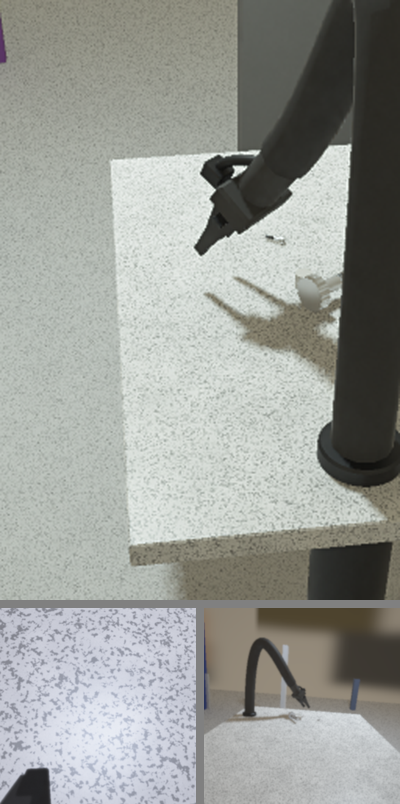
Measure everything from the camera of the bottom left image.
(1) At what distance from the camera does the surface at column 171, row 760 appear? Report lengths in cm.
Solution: Approx. 17.3 centimeters.
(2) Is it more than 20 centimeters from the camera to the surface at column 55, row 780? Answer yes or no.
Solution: No.
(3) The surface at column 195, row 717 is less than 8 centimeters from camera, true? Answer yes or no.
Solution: No.
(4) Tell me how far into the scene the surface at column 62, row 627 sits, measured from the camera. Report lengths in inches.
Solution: Approx. 8.1 inches.
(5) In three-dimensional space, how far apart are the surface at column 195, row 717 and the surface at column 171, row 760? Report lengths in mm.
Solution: Approx. 29 millimeters.
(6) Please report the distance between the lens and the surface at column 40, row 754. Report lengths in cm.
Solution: Approx. 16.8 centimeters.
